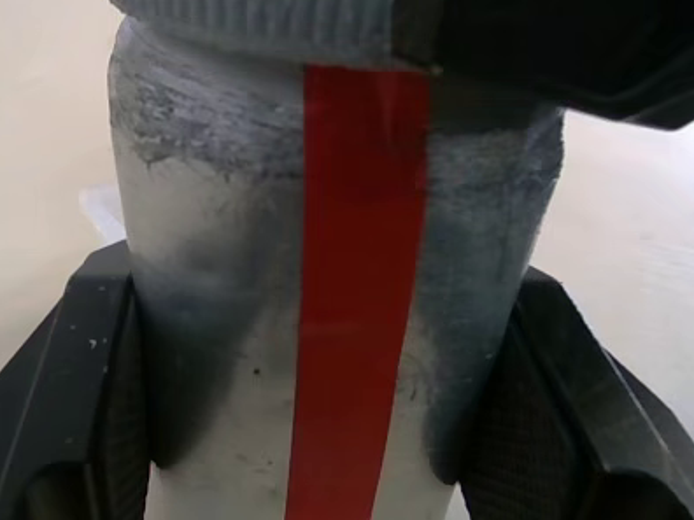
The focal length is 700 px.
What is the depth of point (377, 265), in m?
0.058
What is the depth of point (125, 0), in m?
0.060
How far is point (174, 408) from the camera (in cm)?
7.3
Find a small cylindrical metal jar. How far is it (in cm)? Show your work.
Pixel: (304, 484)
Edge pixels: (132, 258), (533, 238)
Span in pixels = √((533 − 132)² + (258 − 238)²) = 401 px
Actual span ≈ 3.8 cm
Distance from the camera = focal length × actual span ÷ span in pixels = 700 × 3.8 ÷ 401 = 6.6 cm
